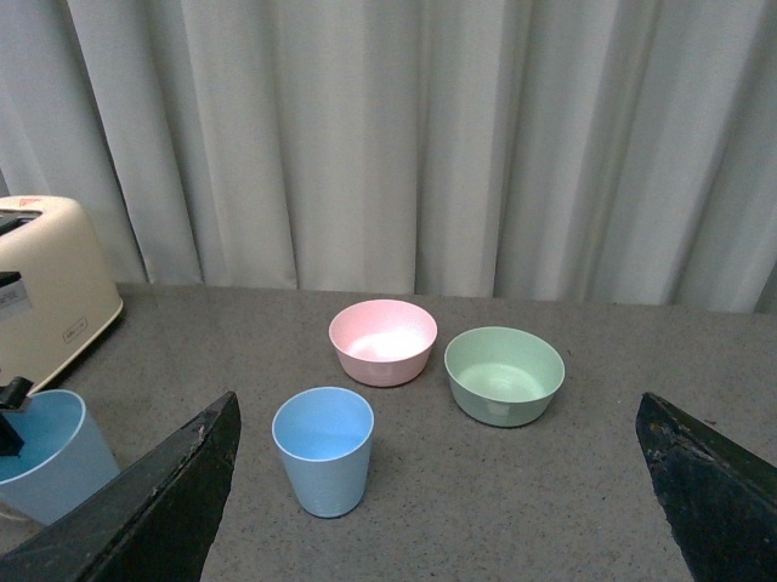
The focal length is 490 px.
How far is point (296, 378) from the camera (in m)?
0.532
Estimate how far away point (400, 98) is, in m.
0.557
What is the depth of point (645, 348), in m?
0.579
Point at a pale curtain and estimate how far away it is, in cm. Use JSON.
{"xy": [401, 146], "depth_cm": 58.6}
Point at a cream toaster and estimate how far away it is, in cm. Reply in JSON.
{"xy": [49, 292], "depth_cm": 50.6}
